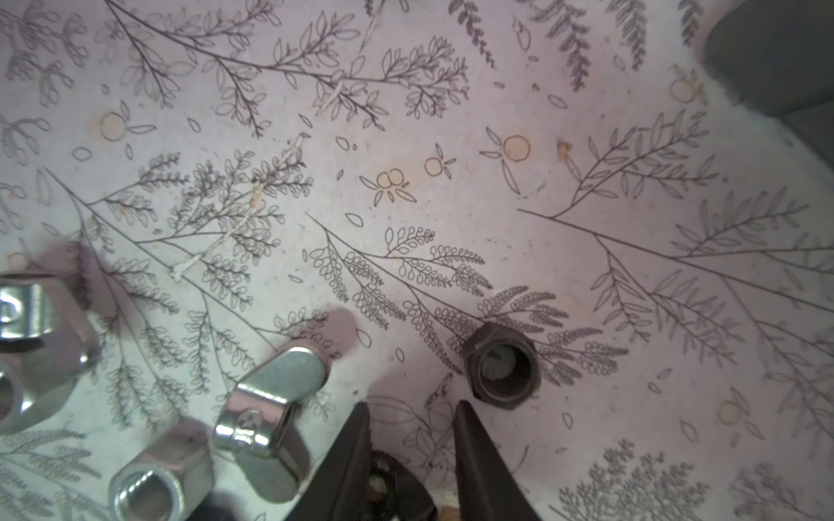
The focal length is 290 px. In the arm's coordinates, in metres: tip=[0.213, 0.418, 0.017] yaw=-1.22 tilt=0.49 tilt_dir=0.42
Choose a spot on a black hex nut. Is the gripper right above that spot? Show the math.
Black hex nut: pixel (501, 369)
Spot straight below the gripper: (409, 414)
Offset right in the image ≈ 0.030 m
Offset up in the image ≈ 0.015 m
Image right, in the arm's axes = (cos(yaw), sin(yaw)) = (cos(-1.22), sin(-1.22)) = (0.344, -0.939)
Image up, in the arm's axes = (-sin(yaw), cos(yaw)) = (0.939, 0.344)
Move = offset right * image right + offset up * image up = 0.030 * (0.344, -0.939) + 0.015 * (0.939, 0.344) = (0.024, -0.023) m
Target = tip + move = (0.213, 0.418) + (0.024, -0.023) = (0.237, 0.395) m
Length of the move = sqrt(0.024^2 + (-0.023)^2) = 0.033 m
Lined up (within 0.02 m)? 0.033 >= 0.02, so no
